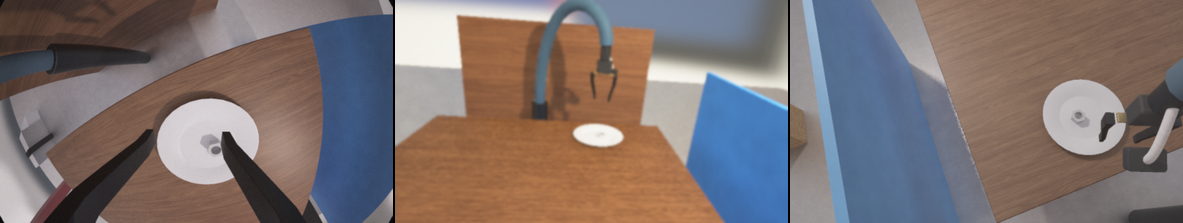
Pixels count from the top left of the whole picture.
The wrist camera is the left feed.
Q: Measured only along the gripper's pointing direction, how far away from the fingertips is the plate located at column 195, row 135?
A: 5.3 inches
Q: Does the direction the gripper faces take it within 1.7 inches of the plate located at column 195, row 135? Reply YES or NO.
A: NO
